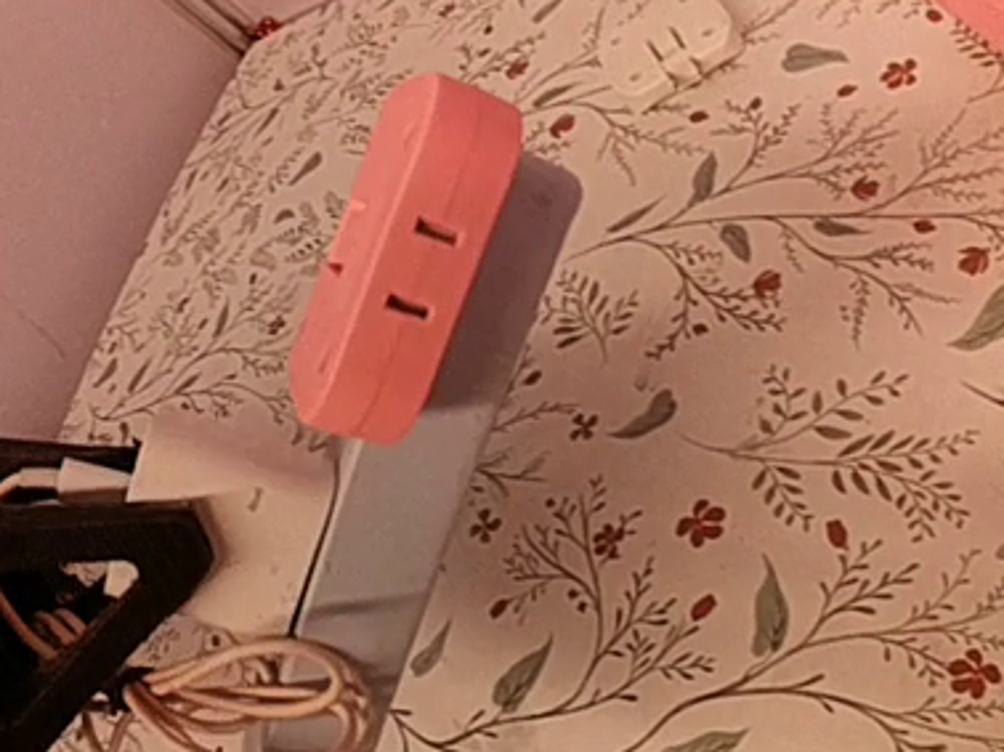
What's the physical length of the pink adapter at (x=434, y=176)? 2.4 inches.
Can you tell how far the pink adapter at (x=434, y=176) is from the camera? 5.5 inches.
